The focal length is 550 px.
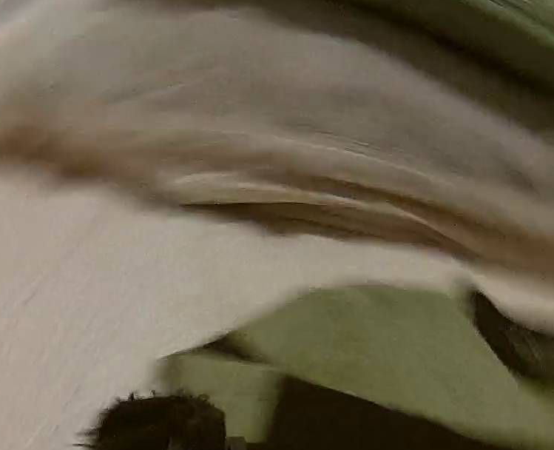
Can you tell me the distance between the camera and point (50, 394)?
238 mm

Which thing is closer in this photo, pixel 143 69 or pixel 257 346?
pixel 257 346

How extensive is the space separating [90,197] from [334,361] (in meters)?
0.227

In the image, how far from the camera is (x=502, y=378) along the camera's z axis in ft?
0.932

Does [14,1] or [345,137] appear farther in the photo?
[14,1]

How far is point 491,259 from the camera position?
39.5cm

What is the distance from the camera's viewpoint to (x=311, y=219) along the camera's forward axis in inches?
15.49

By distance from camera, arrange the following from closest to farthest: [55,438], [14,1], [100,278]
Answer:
[55,438]
[100,278]
[14,1]

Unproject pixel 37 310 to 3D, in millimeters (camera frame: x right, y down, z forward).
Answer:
(-132, 44, 284)

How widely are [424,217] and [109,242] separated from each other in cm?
21.5

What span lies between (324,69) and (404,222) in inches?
4.78

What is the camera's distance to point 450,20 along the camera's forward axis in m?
0.376

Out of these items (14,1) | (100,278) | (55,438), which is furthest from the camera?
(14,1)

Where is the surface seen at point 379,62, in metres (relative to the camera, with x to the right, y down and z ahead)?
(0.076, -0.121, 0.392)

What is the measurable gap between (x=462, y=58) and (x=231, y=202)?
0.214 m

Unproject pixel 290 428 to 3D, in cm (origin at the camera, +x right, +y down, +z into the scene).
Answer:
(0.6, 8.5, 22.2)

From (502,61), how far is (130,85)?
0.908ft

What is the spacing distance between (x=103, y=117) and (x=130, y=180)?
0.051 metres

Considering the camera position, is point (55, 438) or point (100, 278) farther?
point (100, 278)

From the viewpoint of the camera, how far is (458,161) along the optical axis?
37.8 centimetres

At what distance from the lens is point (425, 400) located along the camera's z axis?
259 millimetres

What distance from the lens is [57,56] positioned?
1.254ft

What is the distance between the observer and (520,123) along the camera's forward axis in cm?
39.2
